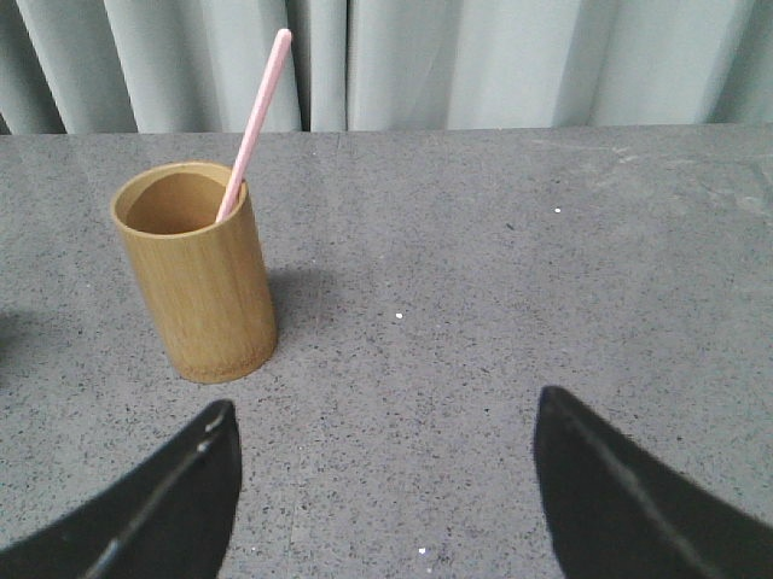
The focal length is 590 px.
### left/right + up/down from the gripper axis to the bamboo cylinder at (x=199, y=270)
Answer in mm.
Left by 109 millimeters / down by 46 millimeters

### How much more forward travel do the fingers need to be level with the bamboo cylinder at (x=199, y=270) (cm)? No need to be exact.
Approx. 22 centimeters

